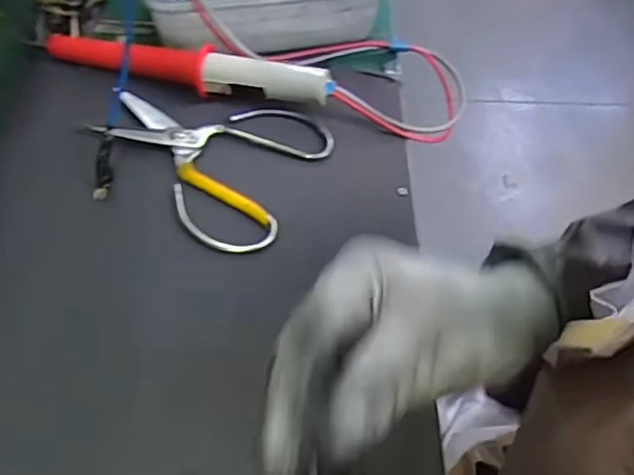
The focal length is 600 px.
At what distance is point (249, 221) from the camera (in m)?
0.451

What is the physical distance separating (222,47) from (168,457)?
0.348 m

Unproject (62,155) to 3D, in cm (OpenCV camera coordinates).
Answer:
(-21.7, -7.1, 51.1)

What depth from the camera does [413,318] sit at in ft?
0.760

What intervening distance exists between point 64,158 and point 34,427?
0.232 metres

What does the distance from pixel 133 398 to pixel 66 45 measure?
328 mm

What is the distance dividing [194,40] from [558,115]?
1338 millimetres

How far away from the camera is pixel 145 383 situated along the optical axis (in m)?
0.379

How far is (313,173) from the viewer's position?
0.488 metres

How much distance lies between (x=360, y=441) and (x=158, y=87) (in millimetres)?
406

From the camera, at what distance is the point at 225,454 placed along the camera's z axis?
0.337 m

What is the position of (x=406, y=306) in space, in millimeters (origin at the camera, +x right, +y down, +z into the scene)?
(35, 27, 234)

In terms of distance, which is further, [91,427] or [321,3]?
[321,3]

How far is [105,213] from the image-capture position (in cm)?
46.0

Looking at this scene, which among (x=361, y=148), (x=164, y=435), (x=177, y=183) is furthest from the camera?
(x=361, y=148)

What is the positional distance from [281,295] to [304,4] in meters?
0.274

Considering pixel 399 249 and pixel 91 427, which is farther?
pixel 91 427

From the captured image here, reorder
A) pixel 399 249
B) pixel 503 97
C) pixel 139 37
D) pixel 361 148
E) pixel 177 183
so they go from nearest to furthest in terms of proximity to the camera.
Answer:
pixel 399 249, pixel 177 183, pixel 361 148, pixel 139 37, pixel 503 97

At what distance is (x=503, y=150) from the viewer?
1.490 m

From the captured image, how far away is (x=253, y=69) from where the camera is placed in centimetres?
50.0

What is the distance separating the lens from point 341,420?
20.5 centimetres

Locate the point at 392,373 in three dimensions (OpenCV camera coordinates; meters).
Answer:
(0.027, 0.050, 0.217)

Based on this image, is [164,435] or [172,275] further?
[172,275]
